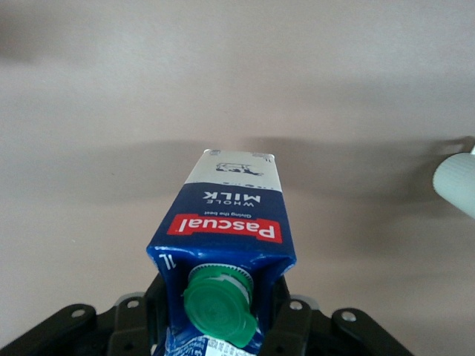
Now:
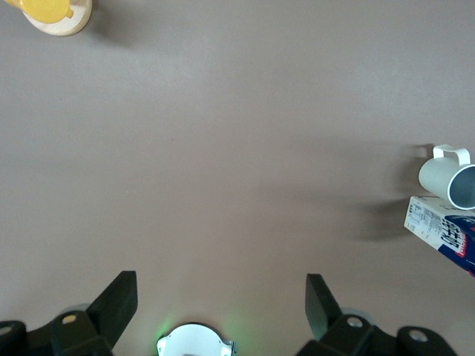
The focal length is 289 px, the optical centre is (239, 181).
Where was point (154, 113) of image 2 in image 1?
[83, 146]
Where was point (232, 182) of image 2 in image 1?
hidden
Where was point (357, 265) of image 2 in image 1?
[374, 295]
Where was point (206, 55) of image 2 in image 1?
[133, 59]
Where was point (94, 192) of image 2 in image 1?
[38, 247]
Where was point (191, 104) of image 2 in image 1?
[127, 128]
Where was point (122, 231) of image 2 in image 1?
[81, 287]
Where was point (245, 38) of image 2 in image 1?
[180, 28]
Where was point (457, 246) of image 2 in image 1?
out of view
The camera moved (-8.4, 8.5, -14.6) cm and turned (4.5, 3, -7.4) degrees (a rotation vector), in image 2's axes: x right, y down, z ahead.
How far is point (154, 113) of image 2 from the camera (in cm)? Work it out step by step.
In image 1: (83, 146)
Lens distortion: small
Corrected for the turn = (83, 146) rotated by (-4.5, -3, 7.4) degrees = (69, 147)
Parallax in x = 69 - 154 = -85 px
Pixels from centre = 69 - 239 = -170 px
Depth = (focal length * move right - pixels from centre * move ahead) / parallax = (289 * (-8.4) - (-170) * (-14.6)) / (-85) = (-2427.6 - 2482) / (-85) = -4909.6 / (-85) = 57.8 cm
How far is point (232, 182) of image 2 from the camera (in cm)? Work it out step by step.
In image 1: hidden, so can't triangulate
Depth ≈ 61.5 cm
